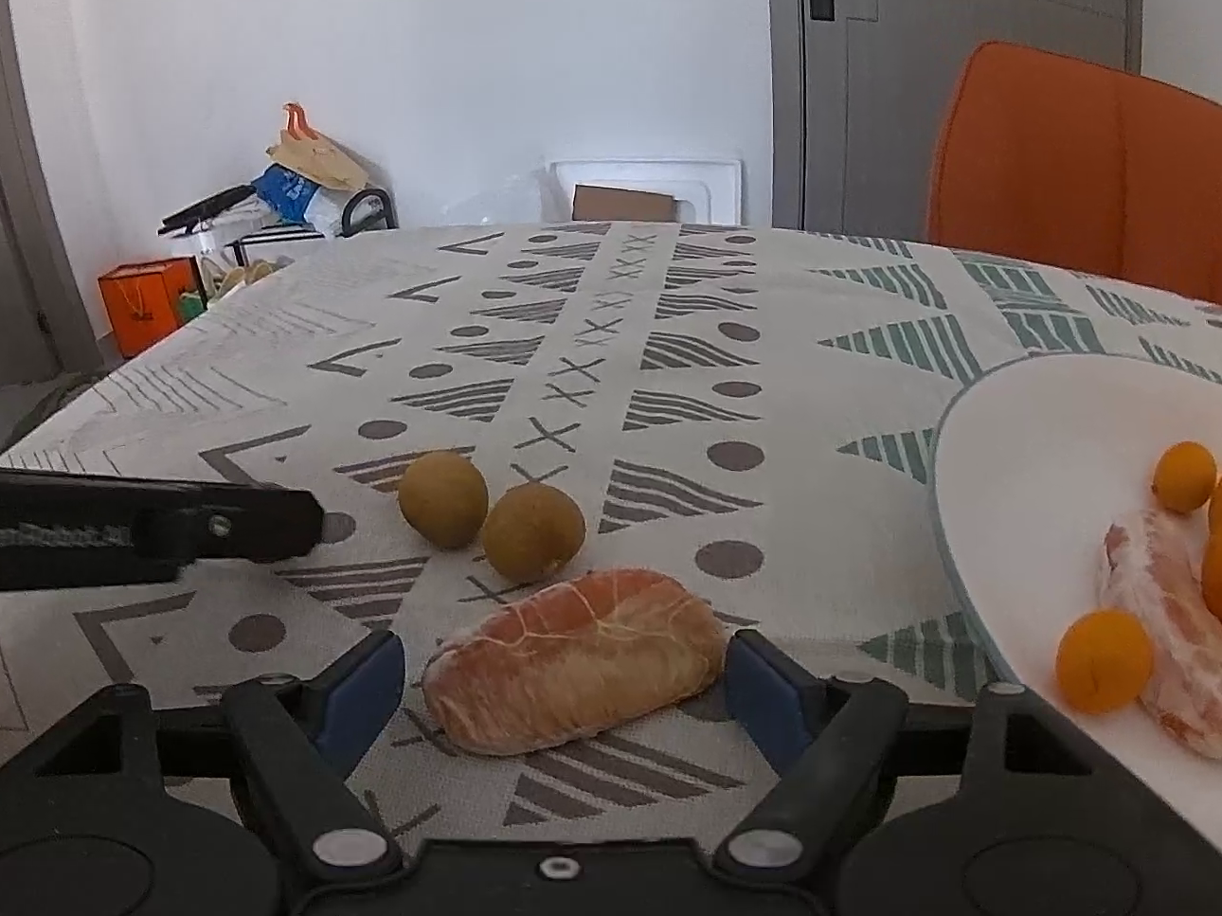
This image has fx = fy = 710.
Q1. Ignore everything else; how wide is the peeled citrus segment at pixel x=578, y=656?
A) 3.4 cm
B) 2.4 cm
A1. A)

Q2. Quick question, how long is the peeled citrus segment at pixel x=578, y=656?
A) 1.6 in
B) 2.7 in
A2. B)

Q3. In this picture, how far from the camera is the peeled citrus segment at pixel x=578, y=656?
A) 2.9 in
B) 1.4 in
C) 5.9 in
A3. C)

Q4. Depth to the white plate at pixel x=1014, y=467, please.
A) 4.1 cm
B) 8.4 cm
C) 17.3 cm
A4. C)

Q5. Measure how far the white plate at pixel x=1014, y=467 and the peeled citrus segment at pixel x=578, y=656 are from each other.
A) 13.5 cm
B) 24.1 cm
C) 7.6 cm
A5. A)

